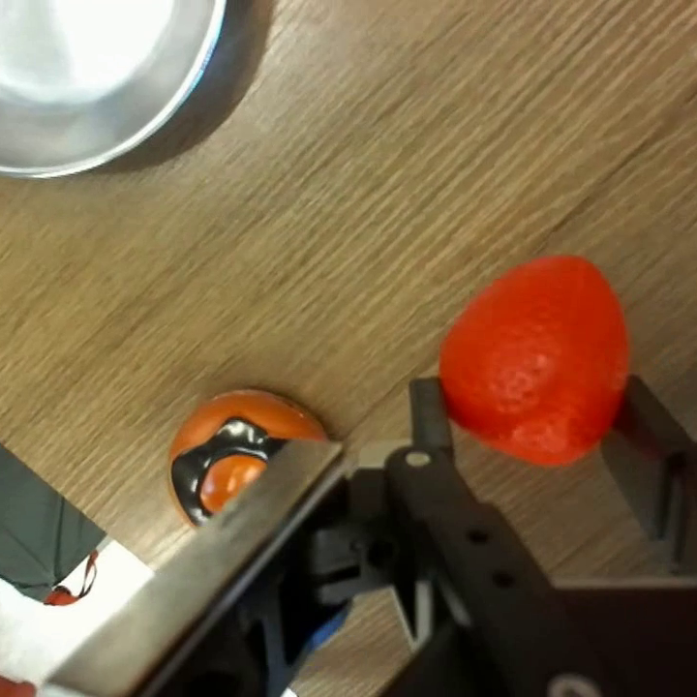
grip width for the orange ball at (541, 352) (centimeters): 4
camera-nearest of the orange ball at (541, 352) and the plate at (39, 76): orange ball
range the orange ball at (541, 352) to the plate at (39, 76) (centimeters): 19
